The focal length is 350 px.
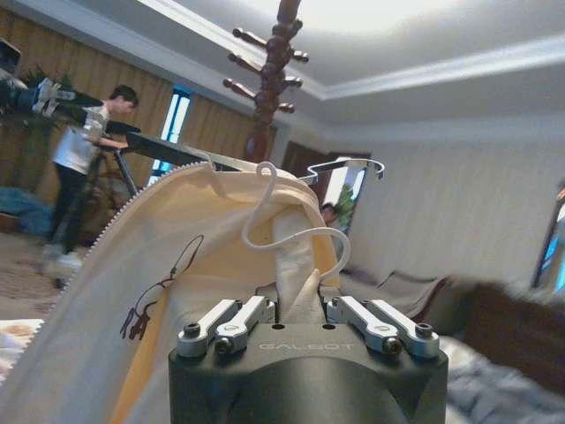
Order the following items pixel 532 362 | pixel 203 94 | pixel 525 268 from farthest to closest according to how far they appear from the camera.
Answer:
pixel 203 94, pixel 525 268, pixel 532 362

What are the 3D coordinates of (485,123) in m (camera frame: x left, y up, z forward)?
(-2.157, 0.953, 3.568)

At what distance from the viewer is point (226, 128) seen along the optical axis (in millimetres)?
5459

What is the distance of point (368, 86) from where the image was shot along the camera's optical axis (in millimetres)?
3713

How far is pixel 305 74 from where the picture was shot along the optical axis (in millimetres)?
4056

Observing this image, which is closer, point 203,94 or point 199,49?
point 199,49

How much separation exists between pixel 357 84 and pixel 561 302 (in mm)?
2771

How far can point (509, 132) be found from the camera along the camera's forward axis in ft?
11.187

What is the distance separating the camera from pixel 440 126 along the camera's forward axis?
400.6 centimetres

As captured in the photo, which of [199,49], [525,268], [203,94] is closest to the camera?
[525,268]

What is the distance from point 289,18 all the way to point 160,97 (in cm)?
430.9

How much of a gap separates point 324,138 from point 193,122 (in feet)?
6.747

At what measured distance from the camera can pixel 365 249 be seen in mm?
4601

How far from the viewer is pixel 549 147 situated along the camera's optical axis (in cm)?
310.1

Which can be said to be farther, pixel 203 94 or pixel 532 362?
pixel 203 94

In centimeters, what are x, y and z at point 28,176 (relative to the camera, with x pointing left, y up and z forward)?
(305.9, 47.0, 419.5)

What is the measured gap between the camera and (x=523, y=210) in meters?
3.159

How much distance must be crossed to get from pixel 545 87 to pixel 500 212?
3.873ft

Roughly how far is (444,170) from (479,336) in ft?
6.238

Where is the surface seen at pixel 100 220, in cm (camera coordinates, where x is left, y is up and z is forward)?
(187.9, -6.2, 362.8)

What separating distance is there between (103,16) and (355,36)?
8.935 ft

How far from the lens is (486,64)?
8.761 ft
